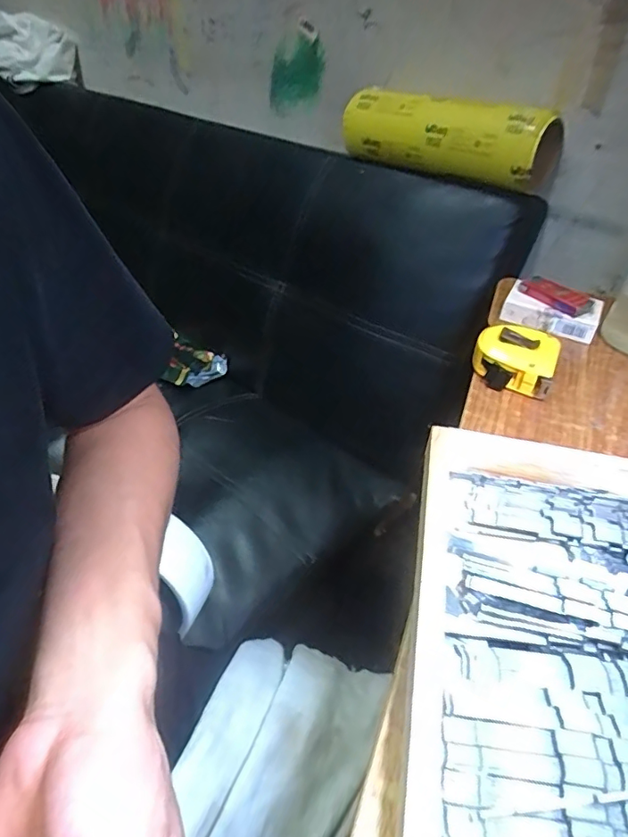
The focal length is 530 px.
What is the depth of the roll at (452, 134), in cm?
75.9
